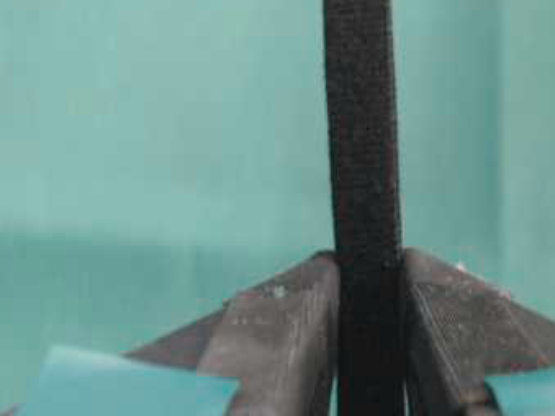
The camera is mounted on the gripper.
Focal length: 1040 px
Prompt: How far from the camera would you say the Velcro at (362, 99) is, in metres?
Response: Its depth is about 0.150 metres.

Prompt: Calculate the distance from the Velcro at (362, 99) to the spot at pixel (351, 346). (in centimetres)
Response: 3.6 centimetres

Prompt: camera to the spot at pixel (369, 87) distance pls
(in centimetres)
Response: Looks like 15.0 centimetres.

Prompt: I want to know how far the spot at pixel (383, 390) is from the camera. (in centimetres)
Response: Estimated at 14.9 centimetres.

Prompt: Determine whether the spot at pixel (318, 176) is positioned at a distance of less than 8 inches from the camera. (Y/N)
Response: N

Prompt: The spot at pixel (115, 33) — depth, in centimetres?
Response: Roughly 41.8 centimetres.

